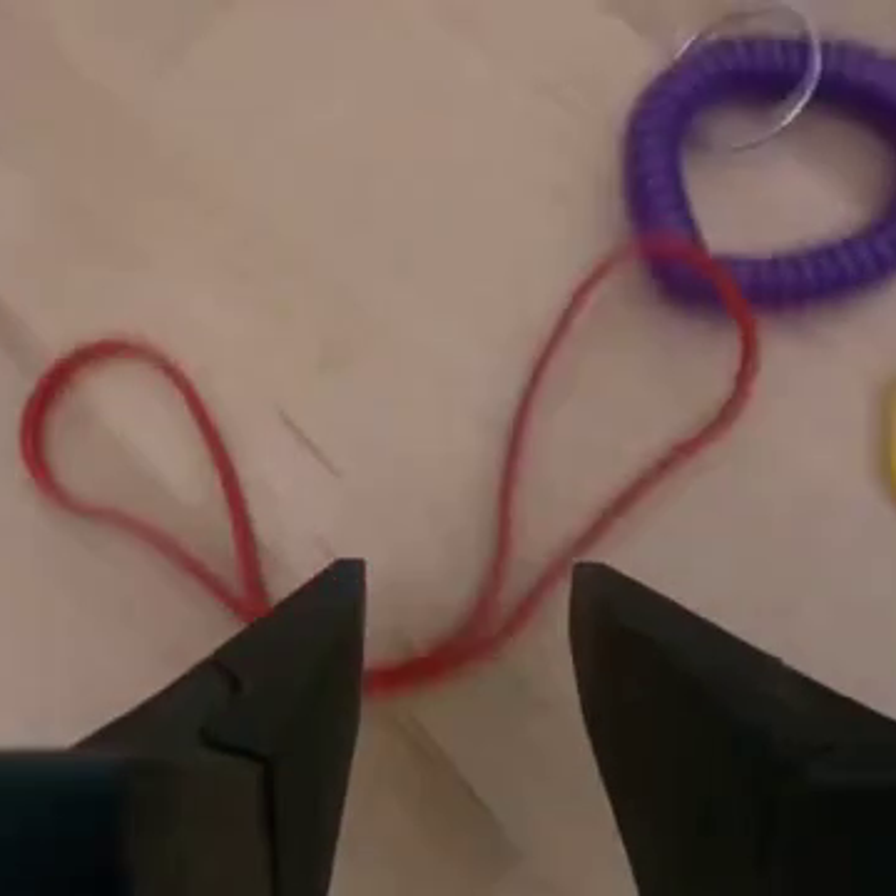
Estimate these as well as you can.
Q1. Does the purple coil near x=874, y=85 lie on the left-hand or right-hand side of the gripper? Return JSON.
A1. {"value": "right"}

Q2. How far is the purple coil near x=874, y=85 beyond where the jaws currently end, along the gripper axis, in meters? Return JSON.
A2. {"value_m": 0.045}

